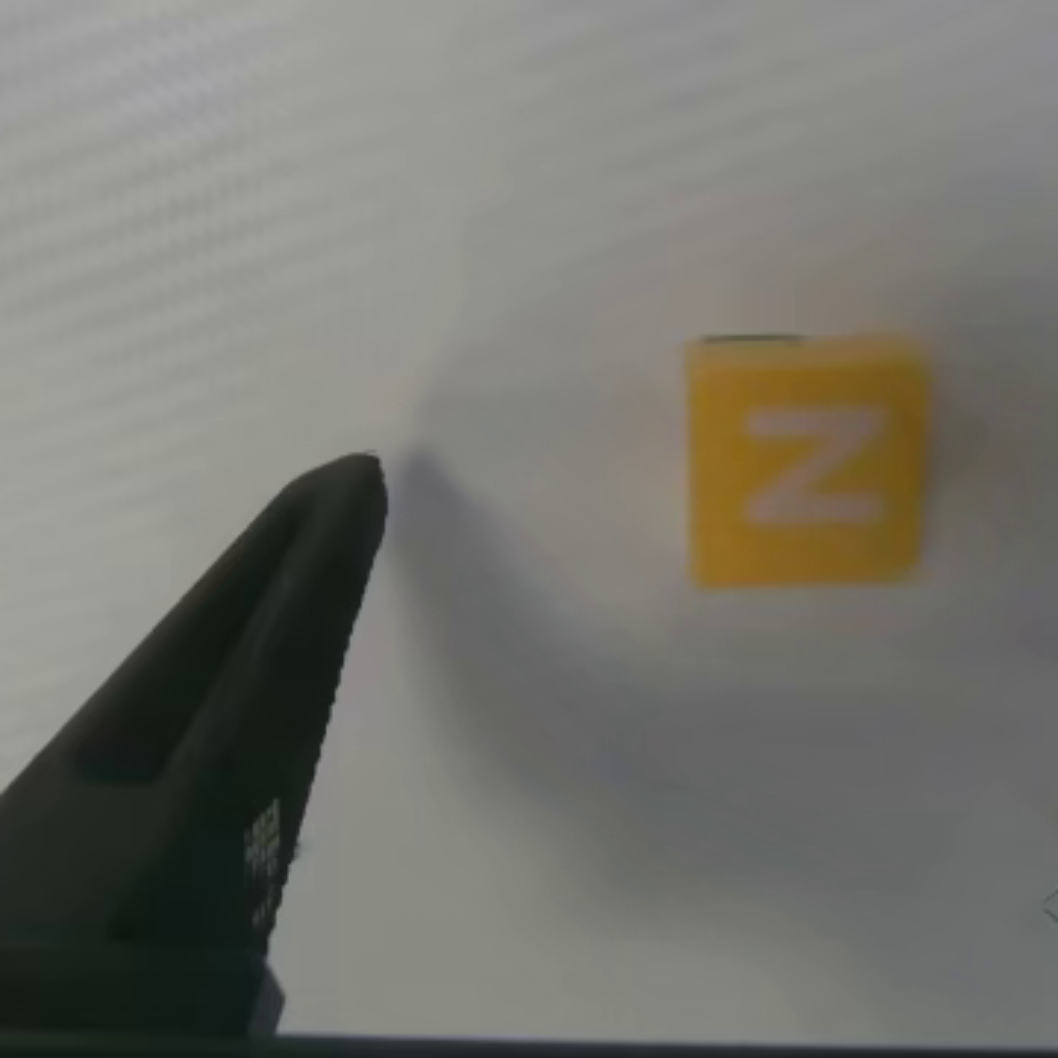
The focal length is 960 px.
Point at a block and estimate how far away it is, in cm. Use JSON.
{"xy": [806, 407], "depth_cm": 11.5}
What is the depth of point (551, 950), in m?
0.170
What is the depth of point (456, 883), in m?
0.163
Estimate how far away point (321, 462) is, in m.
0.133
